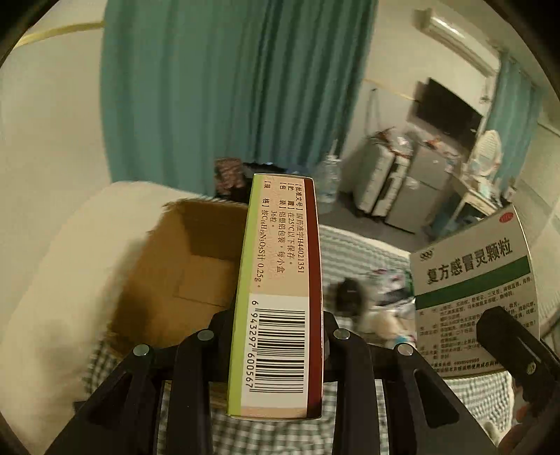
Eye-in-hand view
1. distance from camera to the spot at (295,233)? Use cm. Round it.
9
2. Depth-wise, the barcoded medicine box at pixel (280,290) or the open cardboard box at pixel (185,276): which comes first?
barcoded medicine box
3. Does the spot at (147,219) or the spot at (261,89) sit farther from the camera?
spot at (261,89)
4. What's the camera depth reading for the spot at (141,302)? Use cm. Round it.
27
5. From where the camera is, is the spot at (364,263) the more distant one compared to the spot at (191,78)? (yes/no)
no
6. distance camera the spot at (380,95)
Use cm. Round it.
136
